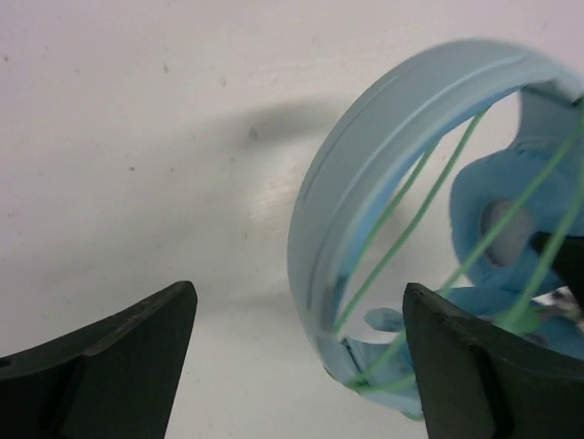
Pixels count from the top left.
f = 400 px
How far is the ear cup @ 490,183 from the end effector fingertips (centimeters)?

14.2 cm

How far across, left or right, is the headphones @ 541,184 from the jaws (centimeters)?

right: 12.7 cm

Would the gripper still be short of the headphones after advancing 10 cm in the direction it points? (Y/N)

N

